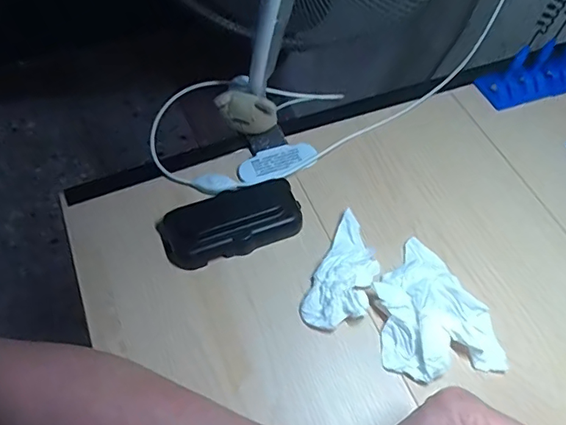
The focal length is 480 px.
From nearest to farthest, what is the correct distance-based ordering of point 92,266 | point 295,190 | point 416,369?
point 416,369 → point 92,266 → point 295,190

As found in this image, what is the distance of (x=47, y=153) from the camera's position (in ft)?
4.395

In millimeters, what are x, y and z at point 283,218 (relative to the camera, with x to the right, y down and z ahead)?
(0, 5, 386)

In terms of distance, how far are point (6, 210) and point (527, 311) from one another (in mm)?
1196

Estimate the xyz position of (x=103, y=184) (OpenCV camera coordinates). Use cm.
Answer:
(-15.3, -2.4, 41.3)

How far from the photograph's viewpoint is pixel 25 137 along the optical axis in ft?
4.525

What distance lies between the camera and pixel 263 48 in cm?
37.5

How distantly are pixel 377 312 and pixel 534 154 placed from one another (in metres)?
0.235

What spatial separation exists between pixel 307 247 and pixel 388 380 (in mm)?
116

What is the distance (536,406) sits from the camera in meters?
0.336

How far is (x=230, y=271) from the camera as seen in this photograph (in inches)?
15.08

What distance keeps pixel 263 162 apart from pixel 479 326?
0.219 m

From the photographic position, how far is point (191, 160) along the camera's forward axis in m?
0.432

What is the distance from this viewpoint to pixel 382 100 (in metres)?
0.485

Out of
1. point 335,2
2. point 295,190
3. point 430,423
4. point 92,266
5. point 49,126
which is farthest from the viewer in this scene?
point 49,126

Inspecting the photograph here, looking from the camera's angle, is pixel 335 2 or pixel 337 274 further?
pixel 335 2

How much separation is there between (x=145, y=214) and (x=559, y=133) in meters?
0.403

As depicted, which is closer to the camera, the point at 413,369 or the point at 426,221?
the point at 413,369

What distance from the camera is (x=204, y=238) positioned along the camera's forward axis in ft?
1.230

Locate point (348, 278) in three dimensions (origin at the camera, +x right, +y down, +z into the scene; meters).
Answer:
(0.049, 0.050, 0.363)

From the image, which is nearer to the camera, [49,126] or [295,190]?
[295,190]

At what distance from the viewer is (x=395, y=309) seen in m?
0.349

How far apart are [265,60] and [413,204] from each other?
0.583 feet
